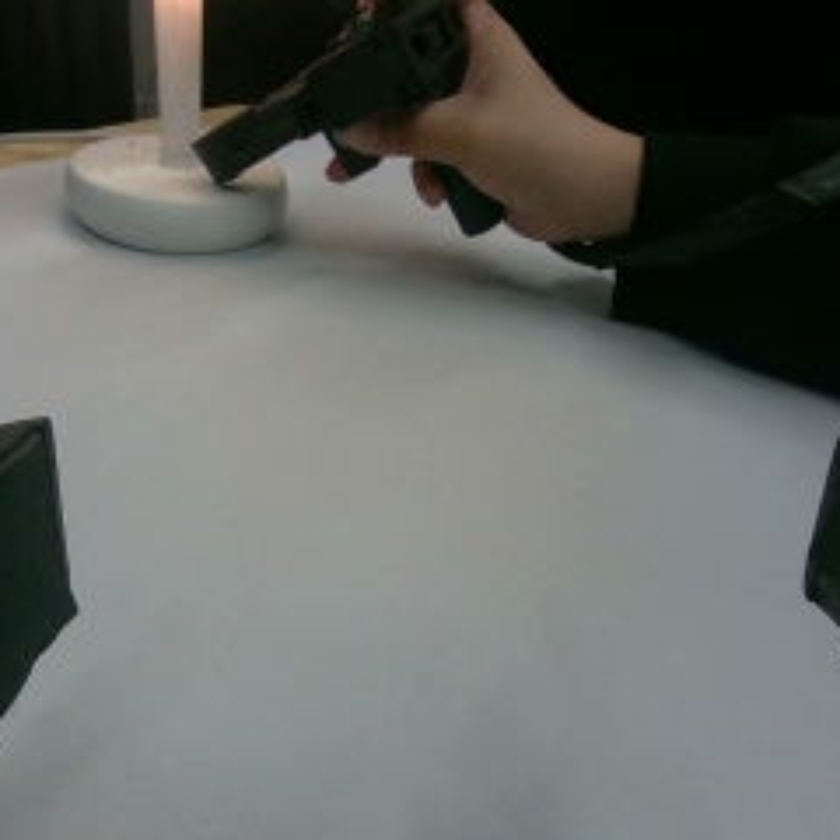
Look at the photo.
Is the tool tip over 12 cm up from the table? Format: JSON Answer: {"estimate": false}
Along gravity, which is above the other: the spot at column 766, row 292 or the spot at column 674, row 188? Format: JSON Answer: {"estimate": "spot at column 674, row 188"}
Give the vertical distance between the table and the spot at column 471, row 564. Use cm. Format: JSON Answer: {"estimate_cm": 0.0}
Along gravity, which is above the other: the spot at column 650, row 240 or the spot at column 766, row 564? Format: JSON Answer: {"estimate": "spot at column 650, row 240"}
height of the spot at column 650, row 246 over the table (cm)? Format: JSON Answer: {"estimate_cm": 4.6}
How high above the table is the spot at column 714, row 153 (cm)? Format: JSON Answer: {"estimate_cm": 8.8}
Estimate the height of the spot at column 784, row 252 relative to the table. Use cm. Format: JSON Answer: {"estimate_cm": 5.8}
